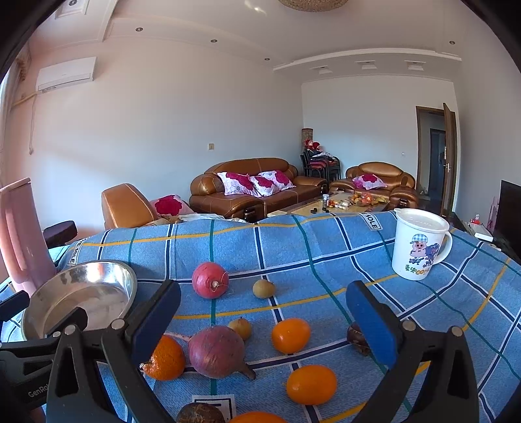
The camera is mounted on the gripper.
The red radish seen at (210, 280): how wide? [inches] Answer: Approx. 2.0 in.
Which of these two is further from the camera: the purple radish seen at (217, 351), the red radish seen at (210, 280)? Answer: The red radish.
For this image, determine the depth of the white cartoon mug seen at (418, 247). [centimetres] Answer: Approx. 22.6 cm.
